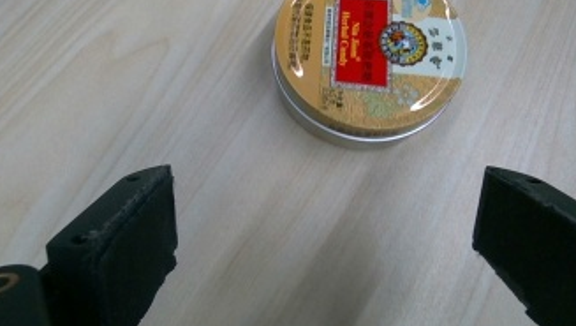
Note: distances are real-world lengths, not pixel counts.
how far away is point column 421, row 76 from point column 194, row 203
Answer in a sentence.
It's about 4 in.
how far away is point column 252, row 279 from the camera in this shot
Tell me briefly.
Roughly 5 in from the viewpoint.
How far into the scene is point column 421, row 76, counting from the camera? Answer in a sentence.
It's 5 in away.
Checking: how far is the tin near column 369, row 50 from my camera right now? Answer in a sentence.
I'd say 5 in.
